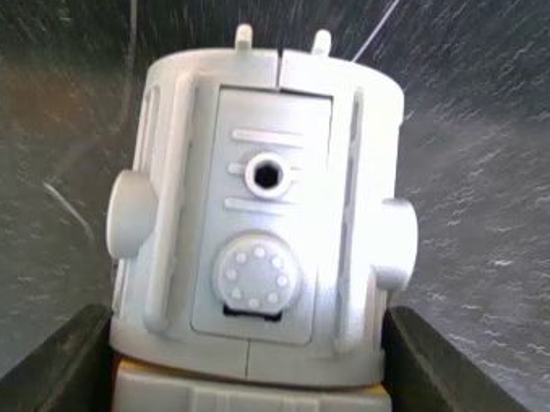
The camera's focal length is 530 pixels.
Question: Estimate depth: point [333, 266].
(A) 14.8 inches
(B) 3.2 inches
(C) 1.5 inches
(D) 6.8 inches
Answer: (B)

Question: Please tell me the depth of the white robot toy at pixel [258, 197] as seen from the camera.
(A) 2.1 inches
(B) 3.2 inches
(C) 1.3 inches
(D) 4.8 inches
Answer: (B)

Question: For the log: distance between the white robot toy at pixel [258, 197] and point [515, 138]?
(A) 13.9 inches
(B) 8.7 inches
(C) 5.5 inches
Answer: (C)

